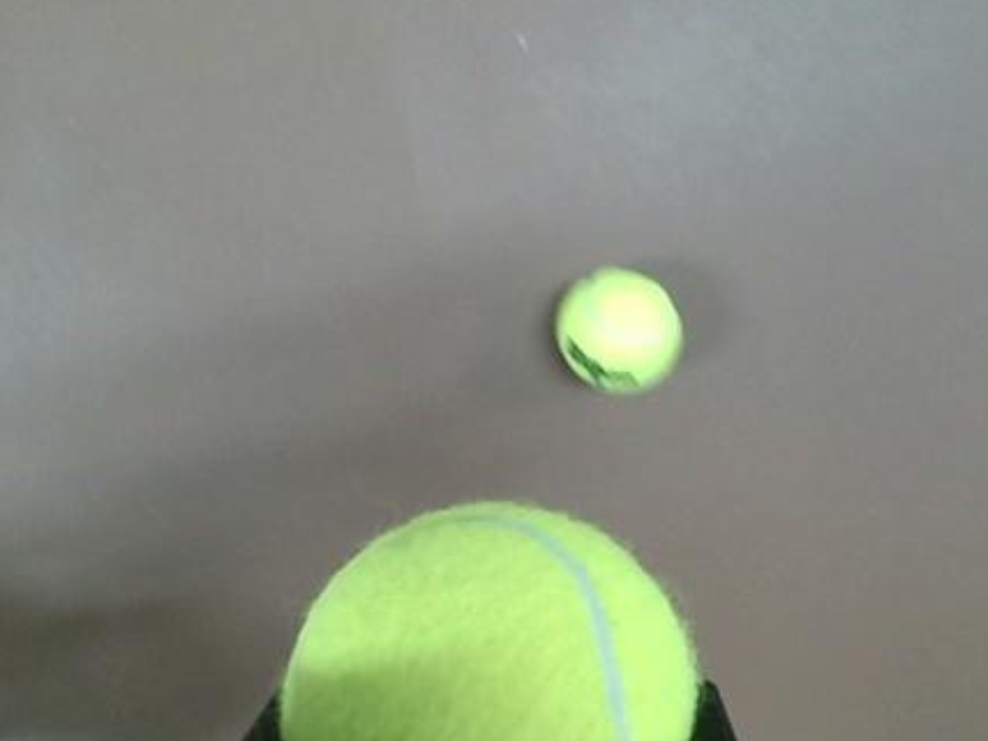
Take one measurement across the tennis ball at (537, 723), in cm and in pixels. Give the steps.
Real span ≈ 6.0 cm
Endpoints: (280, 723), (691, 723)
Span in pixels = 691 - 280 = 411 px
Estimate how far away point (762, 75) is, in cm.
50.4
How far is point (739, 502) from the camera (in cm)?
56.4
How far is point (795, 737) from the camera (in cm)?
60.4
